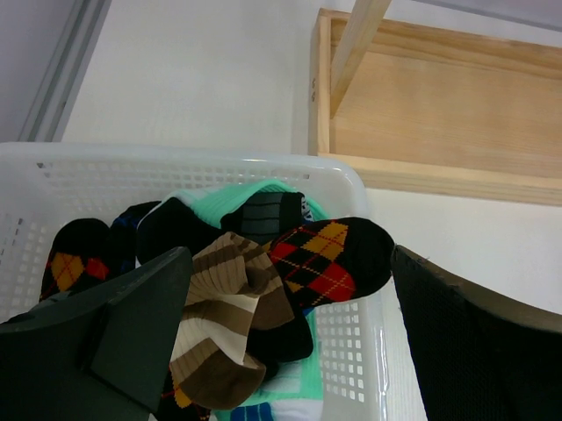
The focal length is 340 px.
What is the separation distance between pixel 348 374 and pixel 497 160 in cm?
37.2

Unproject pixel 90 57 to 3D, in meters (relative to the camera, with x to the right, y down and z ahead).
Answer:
(-0.256, -0.202, 0.446)

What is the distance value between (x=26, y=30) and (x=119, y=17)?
4.45 inches

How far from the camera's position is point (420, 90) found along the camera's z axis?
50.1 centimetres

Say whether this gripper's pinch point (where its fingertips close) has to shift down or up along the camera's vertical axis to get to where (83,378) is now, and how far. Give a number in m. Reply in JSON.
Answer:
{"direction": "down", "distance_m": 0.018}

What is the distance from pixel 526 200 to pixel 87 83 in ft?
1.94

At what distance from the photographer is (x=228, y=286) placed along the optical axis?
22.8 centimetres

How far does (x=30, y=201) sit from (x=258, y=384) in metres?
0.25

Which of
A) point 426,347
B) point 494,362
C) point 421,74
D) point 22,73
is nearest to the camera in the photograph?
point 494,362

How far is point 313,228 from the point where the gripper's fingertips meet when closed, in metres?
0.17

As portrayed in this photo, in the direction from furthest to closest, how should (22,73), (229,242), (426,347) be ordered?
(22,73), (229,242), (426,347)

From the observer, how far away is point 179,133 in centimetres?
42.9

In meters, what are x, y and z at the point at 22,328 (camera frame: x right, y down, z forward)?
(-0.048, 0.021, 0.062)

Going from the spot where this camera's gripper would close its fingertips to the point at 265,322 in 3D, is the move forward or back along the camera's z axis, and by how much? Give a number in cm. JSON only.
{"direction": "forward", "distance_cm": 13.3}

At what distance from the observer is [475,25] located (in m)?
0.57

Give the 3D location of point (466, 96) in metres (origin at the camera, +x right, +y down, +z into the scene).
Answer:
(0.272, -0.173, 0.510)

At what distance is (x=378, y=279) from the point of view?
28.0 cm

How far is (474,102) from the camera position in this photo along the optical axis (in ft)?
1.67

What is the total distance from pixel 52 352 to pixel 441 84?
0.57 metres

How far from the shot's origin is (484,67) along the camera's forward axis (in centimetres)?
52.4

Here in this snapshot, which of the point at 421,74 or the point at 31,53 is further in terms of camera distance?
the point at 421,74

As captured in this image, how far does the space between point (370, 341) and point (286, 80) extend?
359 mm

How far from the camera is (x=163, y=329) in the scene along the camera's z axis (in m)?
0.12

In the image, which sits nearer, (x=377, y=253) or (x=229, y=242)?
(x=229, y=242)

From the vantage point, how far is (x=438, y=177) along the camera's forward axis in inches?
16.01

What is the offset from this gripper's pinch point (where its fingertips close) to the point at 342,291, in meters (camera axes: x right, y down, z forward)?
(0.048, 0.050, 0.144)

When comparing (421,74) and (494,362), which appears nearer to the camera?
(494,362)
